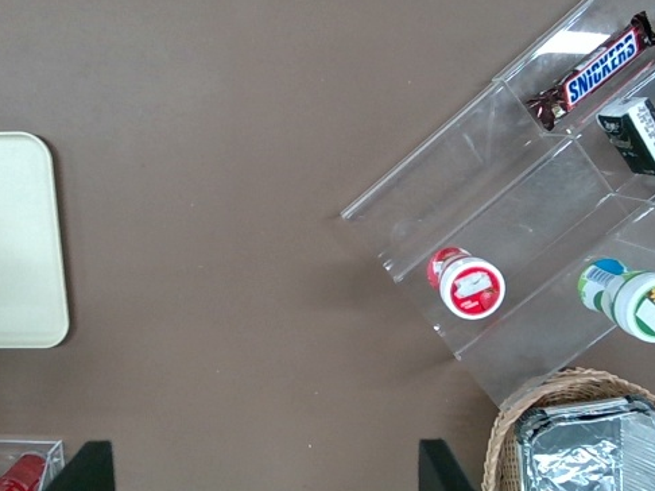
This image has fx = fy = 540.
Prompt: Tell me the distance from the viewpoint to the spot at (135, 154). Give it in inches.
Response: approximately 23 inches

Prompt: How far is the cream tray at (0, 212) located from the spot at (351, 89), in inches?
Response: approximately 16 inches

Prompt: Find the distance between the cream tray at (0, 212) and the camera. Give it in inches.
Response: approximately 23 inches

